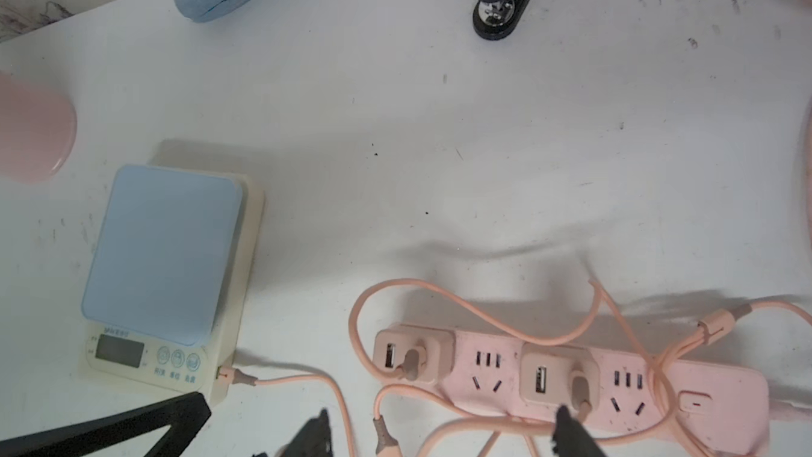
Looking at this photo, what's the depth of the pink power strip? Answer: ~235 millimetres.
How wide is the scale from the gripper's point of view? Answer: ~133 millimetres.
Which lies at a shorter distance from the camera: the plug at x=416, y=351 or the scale? Answer: The plug.
